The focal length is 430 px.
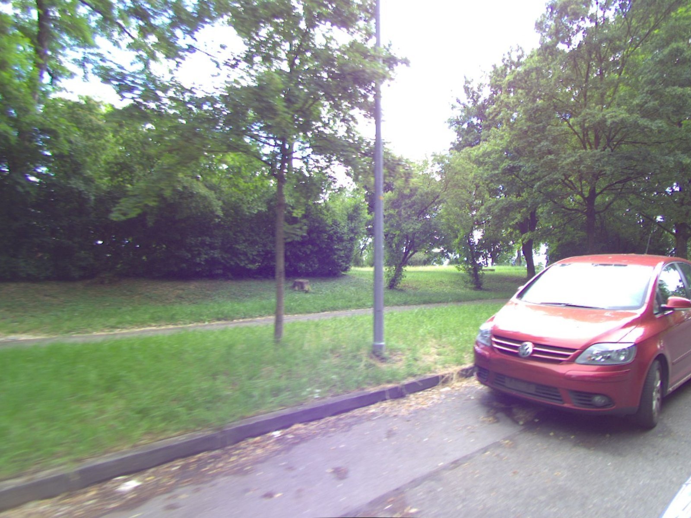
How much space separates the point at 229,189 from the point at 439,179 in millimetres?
7576

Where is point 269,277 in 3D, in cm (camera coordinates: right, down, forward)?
(-280, 68, 1614)

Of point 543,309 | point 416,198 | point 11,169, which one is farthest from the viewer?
point 416,198

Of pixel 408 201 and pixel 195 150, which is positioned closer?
pixel 195 150

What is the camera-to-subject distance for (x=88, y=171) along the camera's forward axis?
13.7 metres

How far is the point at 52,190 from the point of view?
12.2 m

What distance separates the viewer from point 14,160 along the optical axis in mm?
12763

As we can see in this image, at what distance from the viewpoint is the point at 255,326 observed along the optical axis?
27.1 ft

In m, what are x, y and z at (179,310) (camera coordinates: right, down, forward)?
(-4.00, 1.20, 10.62)

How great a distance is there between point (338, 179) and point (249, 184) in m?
7.44

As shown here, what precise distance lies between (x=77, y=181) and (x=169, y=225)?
2783 millimetres

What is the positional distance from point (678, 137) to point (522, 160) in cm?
458

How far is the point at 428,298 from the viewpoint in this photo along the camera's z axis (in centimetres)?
1503

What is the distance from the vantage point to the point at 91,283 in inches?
488

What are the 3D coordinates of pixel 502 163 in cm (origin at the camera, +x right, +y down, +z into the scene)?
(445, -260, 1189)

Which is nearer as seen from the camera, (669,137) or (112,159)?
(669,137)

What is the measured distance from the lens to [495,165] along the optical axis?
12.7m

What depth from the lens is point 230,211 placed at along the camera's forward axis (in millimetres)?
14829

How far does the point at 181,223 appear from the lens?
1393cm

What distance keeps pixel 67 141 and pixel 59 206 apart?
1824 mm

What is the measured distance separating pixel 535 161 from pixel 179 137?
9984 millimetres

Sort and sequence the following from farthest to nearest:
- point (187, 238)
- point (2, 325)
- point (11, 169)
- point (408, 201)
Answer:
point (408, 201), point (187, 238), point (11, 169), point (2, 325)

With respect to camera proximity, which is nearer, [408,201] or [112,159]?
[112,159]
